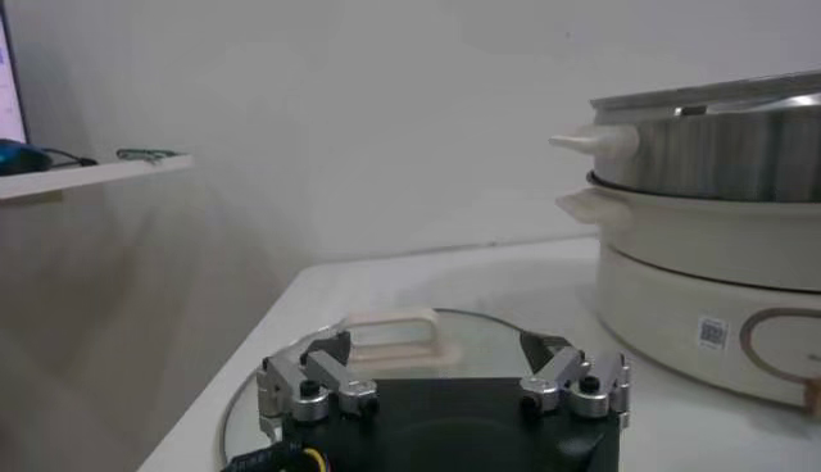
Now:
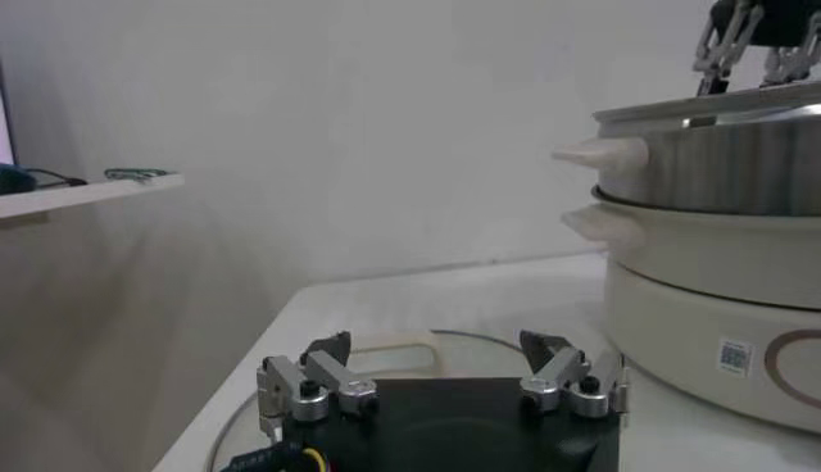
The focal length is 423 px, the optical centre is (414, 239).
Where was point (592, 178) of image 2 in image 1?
[587, 164]
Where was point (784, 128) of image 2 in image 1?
[770, 119]
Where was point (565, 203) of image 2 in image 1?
[564, 188]
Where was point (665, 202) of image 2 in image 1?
[654, 187]
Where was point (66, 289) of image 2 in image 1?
[77, 266]
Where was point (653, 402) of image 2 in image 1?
[638, 376]
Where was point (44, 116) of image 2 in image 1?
[53, 96]
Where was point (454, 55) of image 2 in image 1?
[458, 40]
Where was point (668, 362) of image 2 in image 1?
[653, 339]
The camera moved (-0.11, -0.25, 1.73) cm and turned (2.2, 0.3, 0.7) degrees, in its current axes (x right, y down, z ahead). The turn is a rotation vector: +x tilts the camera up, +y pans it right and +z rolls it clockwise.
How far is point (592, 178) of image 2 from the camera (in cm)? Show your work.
Match in image 1: (587, 164)
Lens distortion: small
With the camera's turn undone = (587, 164) rotated by (-2.2, -0.3, -0.7) degrees = (583, 179)
Shift in x = 583 - 592 = -9 px, too small to triangulate
Depth by eye: about 67.2 cm
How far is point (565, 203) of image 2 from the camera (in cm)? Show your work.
Match in image 1: (564, 188)
Lens distortion: small
With the camera's turn undone = (564, 188) rotated by (-2.2, -0.3, -0.7) degrees = (560, 203)
Shift in x = 560 - 565 = -5 px, too small to triangulate
Depth by eye: about 68.1 cm
